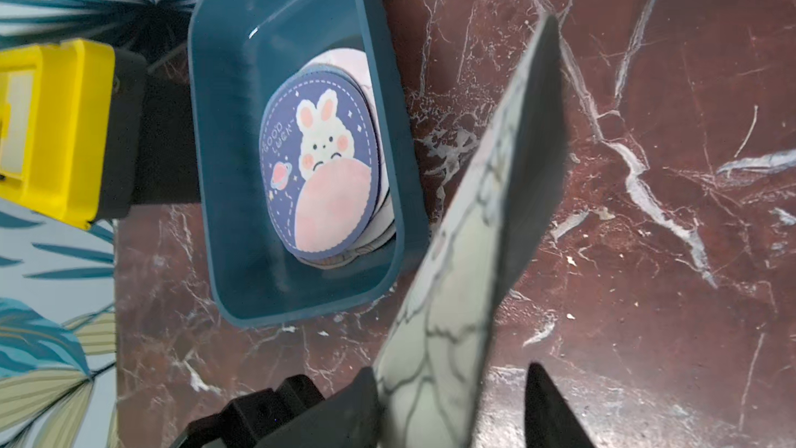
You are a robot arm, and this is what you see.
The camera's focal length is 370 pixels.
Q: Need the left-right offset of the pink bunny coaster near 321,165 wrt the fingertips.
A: Should be 130 mm left.
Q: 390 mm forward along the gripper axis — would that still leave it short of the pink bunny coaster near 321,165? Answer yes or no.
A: No
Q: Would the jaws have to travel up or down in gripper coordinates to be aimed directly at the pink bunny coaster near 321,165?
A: Shift down.
